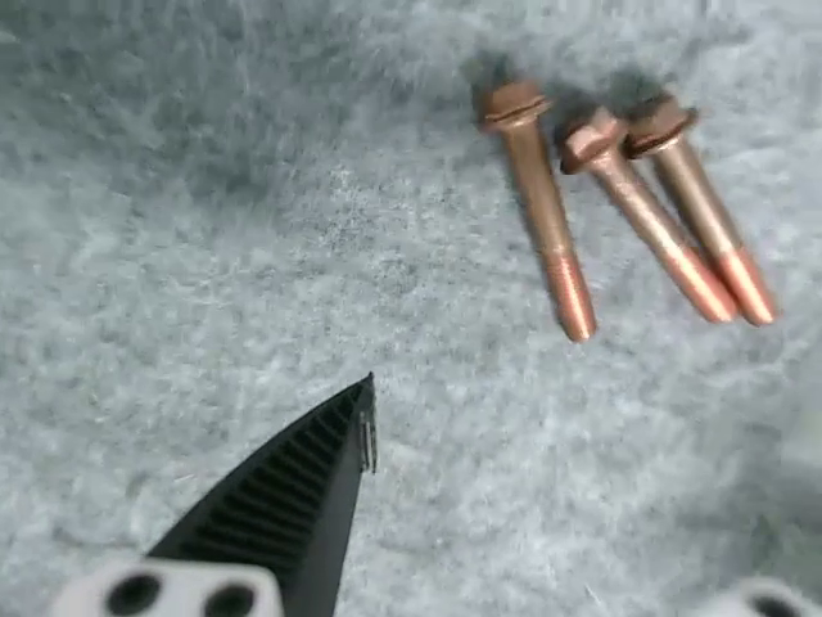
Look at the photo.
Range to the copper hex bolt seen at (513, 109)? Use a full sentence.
The camera's distance to the copper hex bolt seen at (513, 109) comes out to 0.15 meters.

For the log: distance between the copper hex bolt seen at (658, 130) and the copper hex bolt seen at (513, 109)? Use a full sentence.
The real-world distance between the copper hex bolt seen at (658, 130) and the copper hex bolt seen at (513, 109) is approximately 0.04 meters.

